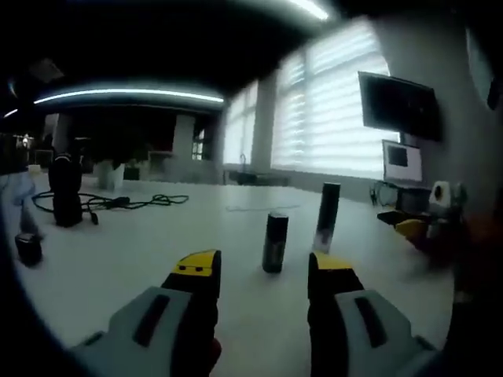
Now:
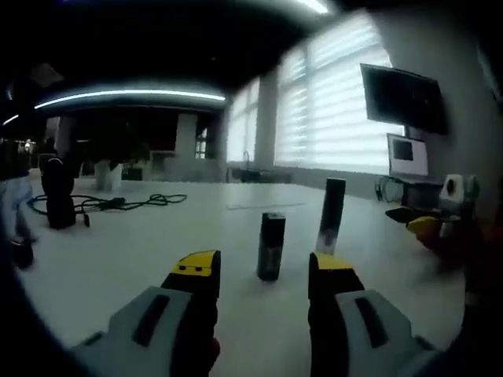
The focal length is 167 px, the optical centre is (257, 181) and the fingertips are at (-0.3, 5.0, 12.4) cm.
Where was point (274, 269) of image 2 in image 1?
[278, 263]
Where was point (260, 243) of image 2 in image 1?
[265, 239]
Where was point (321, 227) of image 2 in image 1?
[318, 227]
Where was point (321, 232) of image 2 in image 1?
[318, 232]
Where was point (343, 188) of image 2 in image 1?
[338, 191]
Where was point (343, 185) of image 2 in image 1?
[338, 189]
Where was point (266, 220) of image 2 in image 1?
[271, 218]
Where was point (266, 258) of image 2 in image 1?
[271, 252]
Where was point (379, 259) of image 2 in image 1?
[374, 259]
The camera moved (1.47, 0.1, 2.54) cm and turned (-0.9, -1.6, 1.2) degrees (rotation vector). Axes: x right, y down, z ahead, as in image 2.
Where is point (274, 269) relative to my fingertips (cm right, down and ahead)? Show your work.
In image 1: (278, 263)
Lens distortion: small
Without the rotation = (278, 263) rotated by (0.9, 1.6, -1.2) degrees = (284, 260)
Parallax in x = 284 - 274 = 10 px
Pixels from centre = 284 - 257 = 27 px
Depth = (focal length × move right - pixels from centre × move ahead) / parallax = (167 × 1.47 - 27 × 2.54) / 10 = (245.49 - 68.58) / 10 = 176.91 / 10 = 17.7 cm
Right of the camera ≈ 2.0 cm
Down from the camera ≈ 10.3 cm
From the fingertips = (right, down, depth) - fingertips = (2.0, 10.3, 17.7) - (-0.3, 5.0, 12.4) = (2.3, 5.3, 5.3) cm
Between the fingers? no
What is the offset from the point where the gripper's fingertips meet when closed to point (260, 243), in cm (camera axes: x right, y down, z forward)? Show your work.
In image 1: (265, 239)
Lens distortion: small
Without the rotation = (265, 239) rotated by (0.9, 1.6, -1.2) degrees = (271, 236)
Parallax in x = 271 - 260 = 11 px
Pixels from centre = 271 - 257 = 14 px
Depth = (focal length × move right - pixels from centre × move ahead) / parallax = (167 × 1.47 - 14 × 2.54) / 11 = (245.49 - 35.56) / 11 = 209.93 / 11 = 19.1 cm
Right of the camera ≈ 0.3 cm
Down from the camera ≈ 7.4 cm
From the fingertips = (right, down, depth) - fingertips = (0.3, 7.4, 19.1) - (-0.3, 5.0, 12.4) = (0.6, 2.4, 6.7) cm
Between the fingers? no
